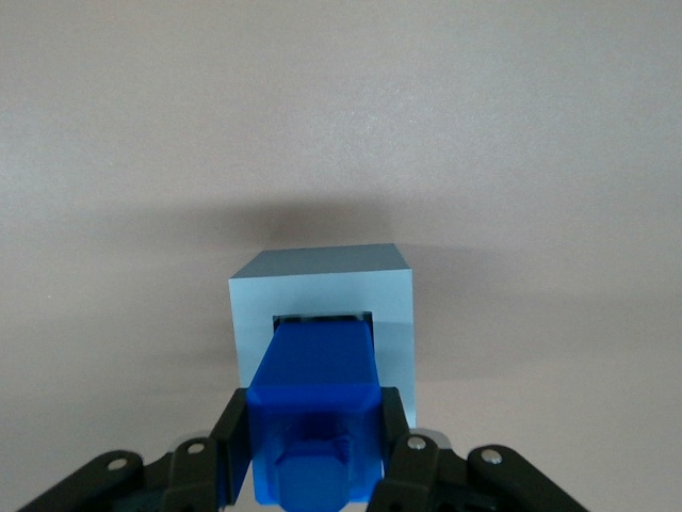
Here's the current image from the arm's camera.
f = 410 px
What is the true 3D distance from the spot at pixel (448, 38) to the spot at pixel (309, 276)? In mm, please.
I'd say 173 mm.

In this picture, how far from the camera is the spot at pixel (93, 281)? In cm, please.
Roughly 28 cm from the viewpoint.

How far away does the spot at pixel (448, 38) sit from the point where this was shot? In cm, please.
About 25 cm from the camera.

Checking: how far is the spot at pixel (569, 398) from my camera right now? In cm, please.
The spot at pixel (569, 398) sits about 30 cm away.

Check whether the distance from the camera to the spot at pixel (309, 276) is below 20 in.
yes

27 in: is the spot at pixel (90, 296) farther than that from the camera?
no

